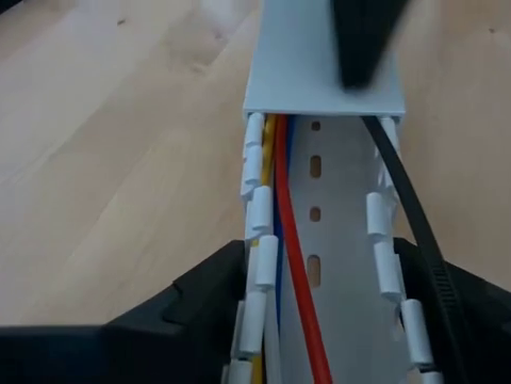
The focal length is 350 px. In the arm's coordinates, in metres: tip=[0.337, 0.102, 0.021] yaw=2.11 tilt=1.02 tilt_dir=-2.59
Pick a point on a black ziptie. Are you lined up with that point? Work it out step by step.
Black ziptie: at (429, 246)
Going straight down, the gripper lands at: (319, 277)
Gap right in the image ≈ 0.026 m
Gap up in the image ≈ -0.010 m (measured in the arm's xy plane; from this camera angle, the point appears above the landing spot)
Image right, in the arm's axes = (cos(yaw), sin(yaw)) = (cos(2.11), sin(2.11)) = (-0.513, 0.858)
Image up, in the arm's axes = (-sin(yaw), cos(yaw)) = (-0.858, -0.513)
Move = gap right × image right + gap up × image up = 0.026 × (-0.513, 0.858) + (-0.010) × (-0.858, -0.513) = (-0.005, 0.027) m
New position = tip + move = (0.337, 0.102) + (-0.005, 0.027) = (0.332, 0.129) m
Distance to move = √((-0.005)² + 0.027²) = 0.027 m
Lined up (within 0.02 m)? 0.027 ≥ 0.02, so no
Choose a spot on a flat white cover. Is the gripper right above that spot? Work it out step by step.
Flat white cover: at (313, 64)
Going straight down, the gripper lands at: (319, 277)
Gap right in the image ≈ -0.001 m
Gap up in the image ≈ 0.063 m
Image right, in the arm's axes = (cos(yaw), sin(yaw)) = (cos(2.11), sin(2.11)) = (-0.513, 0.858)
Image up, in the arm's axes = (-sin(yaw), cos(yaw)) = (-0.858, -0.513)
Move = gap right × image right + gap up × image up = -0.001 × (-0.513, 0.858) + 0.063 × (-0.858, -0.513) = (-0.054, -0.033) m
New position = tip + move = (0.337, 0.102) + (-0.054, -0.033) = (0.283, 0.069) m
Distance to move = √((-0.054)² + (-0.033)²) = 0.063 m
Lined up (within 0.02 m)? 0.063 ≥ 0.02, so no
